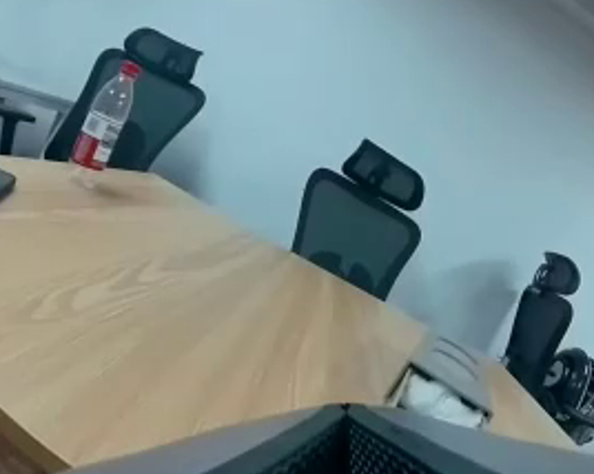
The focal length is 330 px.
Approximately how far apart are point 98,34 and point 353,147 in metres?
1.64

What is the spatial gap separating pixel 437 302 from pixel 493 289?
322mm

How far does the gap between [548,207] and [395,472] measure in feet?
6.49

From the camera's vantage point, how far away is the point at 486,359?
828 millimetres

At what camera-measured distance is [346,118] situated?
1.62 m

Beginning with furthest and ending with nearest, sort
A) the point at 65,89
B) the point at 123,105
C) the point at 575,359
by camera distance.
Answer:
the point at 65,89, the point at 575,359, the point at 123,105

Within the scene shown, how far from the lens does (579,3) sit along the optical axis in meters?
1.24

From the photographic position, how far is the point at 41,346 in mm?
208

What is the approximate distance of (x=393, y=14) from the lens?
1.52 meters

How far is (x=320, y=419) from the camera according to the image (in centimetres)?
9.6

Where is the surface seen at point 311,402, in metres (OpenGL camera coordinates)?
(0.012, -0.167, -0.316)

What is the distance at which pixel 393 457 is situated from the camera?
0.08 meters

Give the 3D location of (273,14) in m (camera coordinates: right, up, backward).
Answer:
(-0.144, 1.177, -1.597)

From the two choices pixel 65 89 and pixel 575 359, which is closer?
pixel 575 359

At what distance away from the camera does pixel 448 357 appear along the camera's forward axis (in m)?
0.45

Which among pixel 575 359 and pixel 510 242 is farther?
pixel 510 242

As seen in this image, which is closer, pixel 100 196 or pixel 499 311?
pixel 100 196

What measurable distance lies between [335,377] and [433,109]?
1569 millimetres

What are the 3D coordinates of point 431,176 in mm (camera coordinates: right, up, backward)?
(675, 315, -1598)

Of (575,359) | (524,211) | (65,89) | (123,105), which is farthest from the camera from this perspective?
(65,89)

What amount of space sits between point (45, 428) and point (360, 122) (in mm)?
1677

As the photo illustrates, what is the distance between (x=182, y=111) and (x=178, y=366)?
4.026ft

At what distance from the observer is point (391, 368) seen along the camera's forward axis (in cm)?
48.8
